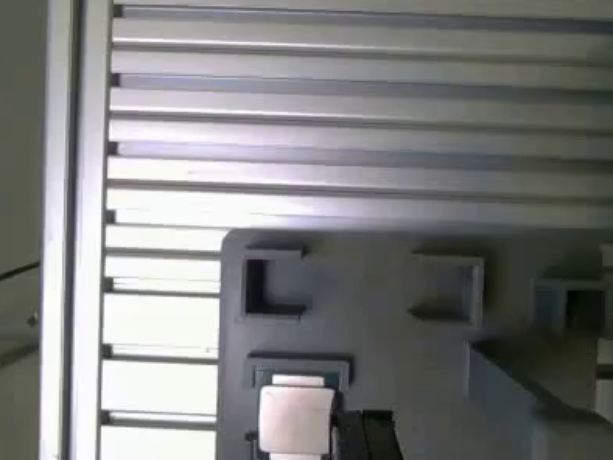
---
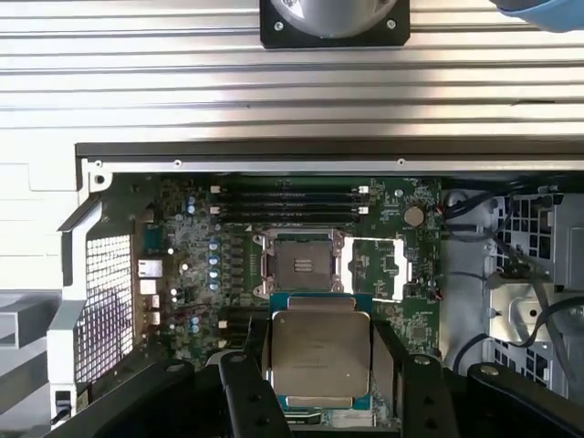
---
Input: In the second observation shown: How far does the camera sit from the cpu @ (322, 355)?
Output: 15.7 cm
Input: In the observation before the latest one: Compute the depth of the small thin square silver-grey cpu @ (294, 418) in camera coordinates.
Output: 33.5 cm
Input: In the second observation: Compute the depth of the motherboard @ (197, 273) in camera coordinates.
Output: 37.6 cm
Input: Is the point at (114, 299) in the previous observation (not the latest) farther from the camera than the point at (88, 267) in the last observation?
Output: yes
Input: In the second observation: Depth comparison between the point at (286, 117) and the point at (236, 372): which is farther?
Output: the point at (286, 117)
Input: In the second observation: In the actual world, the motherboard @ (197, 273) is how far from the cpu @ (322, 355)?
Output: 24.7 cm
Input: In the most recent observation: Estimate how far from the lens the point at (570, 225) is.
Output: 29.0 cm
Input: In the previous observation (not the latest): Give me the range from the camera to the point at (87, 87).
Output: 36.1 cm
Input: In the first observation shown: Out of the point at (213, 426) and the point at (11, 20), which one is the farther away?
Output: the point at (11, 20)
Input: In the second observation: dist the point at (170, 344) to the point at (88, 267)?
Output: 14.8 cm
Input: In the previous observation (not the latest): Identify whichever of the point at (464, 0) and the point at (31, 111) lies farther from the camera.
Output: the point at (31, 111)
